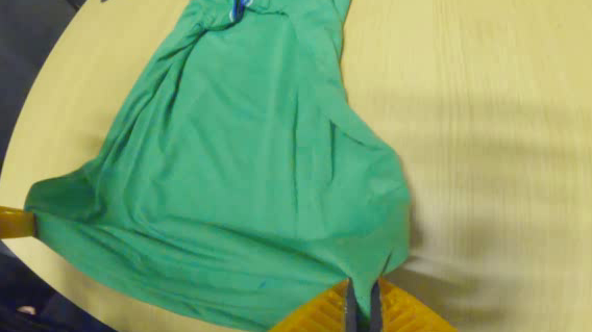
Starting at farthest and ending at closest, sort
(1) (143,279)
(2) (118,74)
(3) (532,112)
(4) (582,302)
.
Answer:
(2) (118,74) > (1) (143,279) > (3) (532,112) > (4) (582,302)

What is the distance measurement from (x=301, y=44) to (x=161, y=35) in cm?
23.4

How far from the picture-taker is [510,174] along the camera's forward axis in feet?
0.653

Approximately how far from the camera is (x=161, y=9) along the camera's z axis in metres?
0.441

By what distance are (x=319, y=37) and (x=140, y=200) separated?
0.245 m

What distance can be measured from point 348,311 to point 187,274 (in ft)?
0.588

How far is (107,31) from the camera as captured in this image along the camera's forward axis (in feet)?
1.609

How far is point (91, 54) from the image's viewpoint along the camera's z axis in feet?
1.575

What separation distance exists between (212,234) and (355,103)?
0.166 metres

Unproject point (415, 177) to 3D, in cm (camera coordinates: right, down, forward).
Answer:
(8.4, 1.0, 22.5)

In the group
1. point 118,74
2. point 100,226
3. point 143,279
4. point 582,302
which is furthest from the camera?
point 118,74

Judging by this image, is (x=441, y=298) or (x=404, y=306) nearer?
(x=404, y=306)

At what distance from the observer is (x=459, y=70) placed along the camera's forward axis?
240 mm

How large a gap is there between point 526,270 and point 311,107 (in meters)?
0.218

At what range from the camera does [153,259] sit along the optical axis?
268 mm

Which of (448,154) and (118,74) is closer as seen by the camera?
(448,154)

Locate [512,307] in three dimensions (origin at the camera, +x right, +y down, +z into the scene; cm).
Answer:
(13.6, 11.3, 16.9)

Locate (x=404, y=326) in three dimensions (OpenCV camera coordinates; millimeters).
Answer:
(35, 67, 103)

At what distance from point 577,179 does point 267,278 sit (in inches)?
9.48

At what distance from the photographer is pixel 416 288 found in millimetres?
200

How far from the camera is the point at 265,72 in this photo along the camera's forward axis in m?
0.305

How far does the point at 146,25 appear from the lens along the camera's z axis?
436 millimetres

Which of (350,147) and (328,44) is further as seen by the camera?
(328,44)
